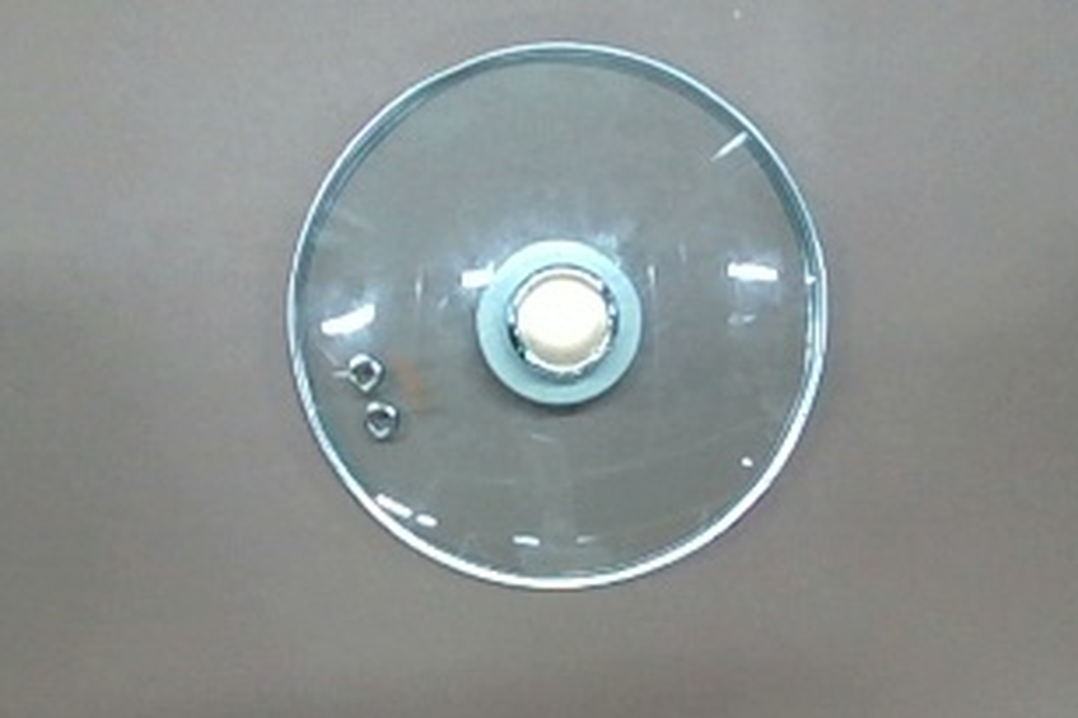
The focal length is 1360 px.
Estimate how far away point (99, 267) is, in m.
0.601
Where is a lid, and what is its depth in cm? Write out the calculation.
Pixel: (558, 281)
Edge pixels: (556, 43), (556, 586)
Apparent size = 586 - 43 = 543 px
Physical size: about 24.0 cm
Distance from the camera = focal length * physical size / apparent size = 1360 * 24.0 / 543 = 60.1 cm
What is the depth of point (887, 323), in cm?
60.7
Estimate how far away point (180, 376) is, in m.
0.607
